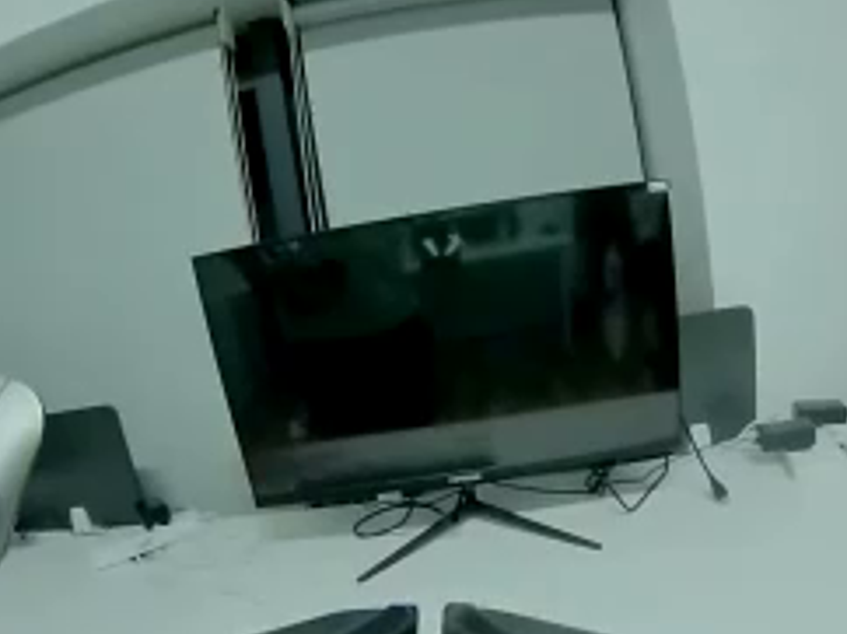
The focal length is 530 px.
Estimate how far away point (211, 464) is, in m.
1.105
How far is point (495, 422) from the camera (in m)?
0.692
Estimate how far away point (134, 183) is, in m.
1.002
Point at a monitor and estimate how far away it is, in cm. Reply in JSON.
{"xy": [477, 345], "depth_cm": 66.5}
